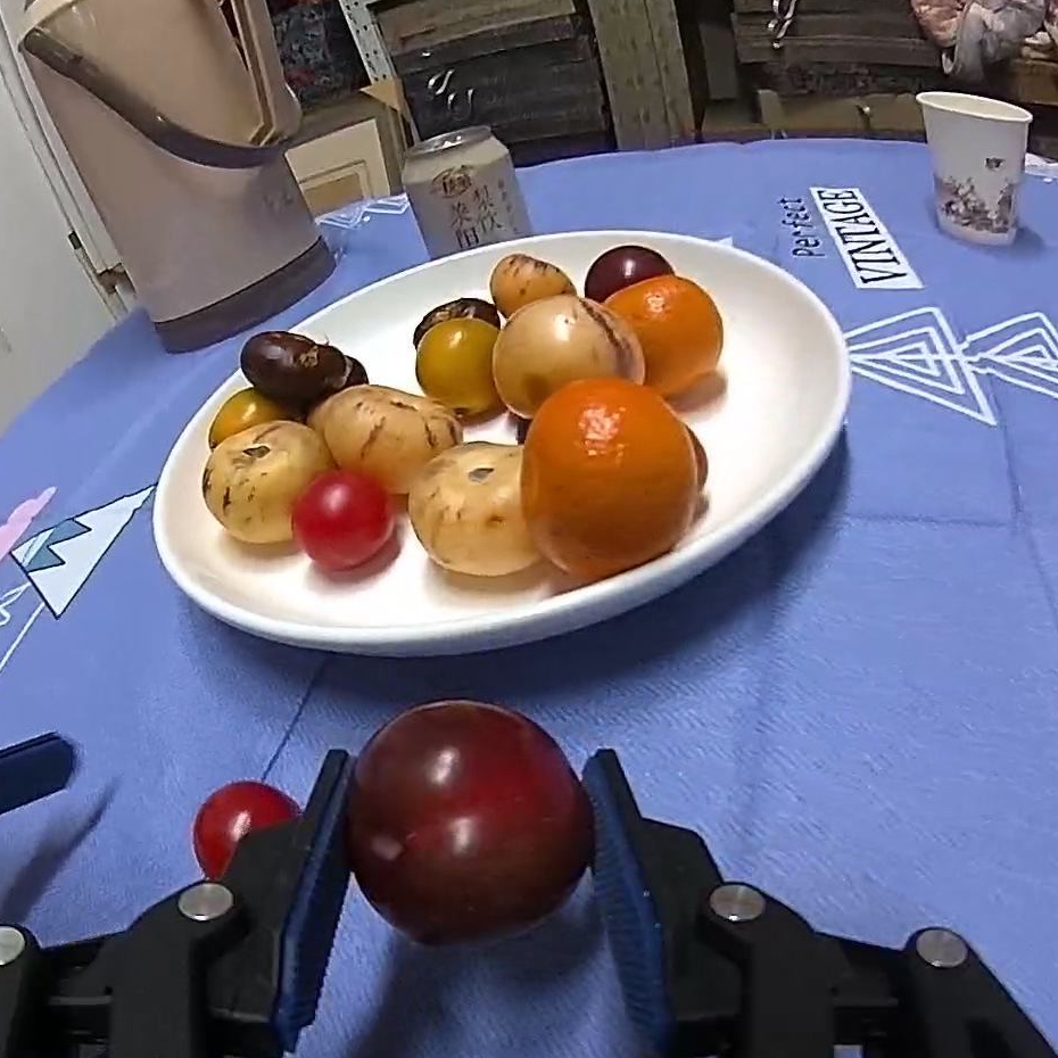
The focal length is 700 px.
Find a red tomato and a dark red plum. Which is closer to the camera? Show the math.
Red tomato: at (344, 521), depth ~ 21.2 cm
Dark red plum: at (469, 823), depth ~ 9.5 cm
Comparison: 9.5 < 21.2
Closer: dark red plum
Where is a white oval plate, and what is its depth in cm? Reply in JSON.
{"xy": [810, 396], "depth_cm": 19.6}
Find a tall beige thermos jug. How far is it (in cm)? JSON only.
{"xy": [173, 123], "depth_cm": 34.5}
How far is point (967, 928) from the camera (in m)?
0.106
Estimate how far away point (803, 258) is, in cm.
31.1
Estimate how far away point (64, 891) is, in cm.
18.0
